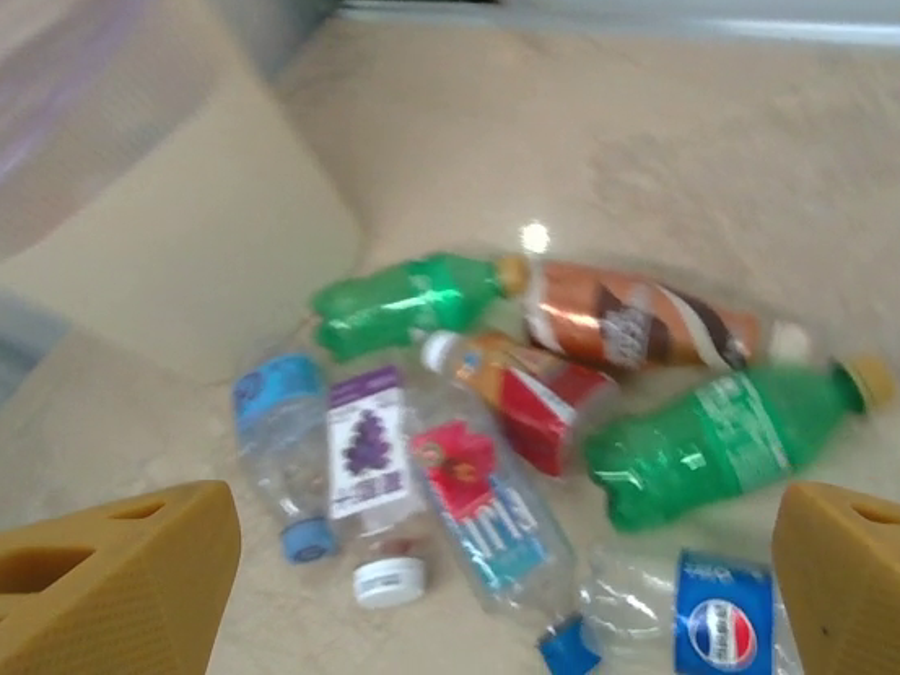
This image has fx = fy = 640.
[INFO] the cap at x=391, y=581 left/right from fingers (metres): left 0.064
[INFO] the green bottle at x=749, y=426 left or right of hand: right
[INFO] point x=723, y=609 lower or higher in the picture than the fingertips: lower
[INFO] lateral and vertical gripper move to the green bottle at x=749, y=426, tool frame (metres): right 0.120, down 0.134
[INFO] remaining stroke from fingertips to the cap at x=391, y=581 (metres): 0.174
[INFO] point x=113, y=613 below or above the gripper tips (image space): below
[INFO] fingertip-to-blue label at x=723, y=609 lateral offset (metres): right 0.096
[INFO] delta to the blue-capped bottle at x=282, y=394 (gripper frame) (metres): left 0.155, down 0.197, forward 0.289
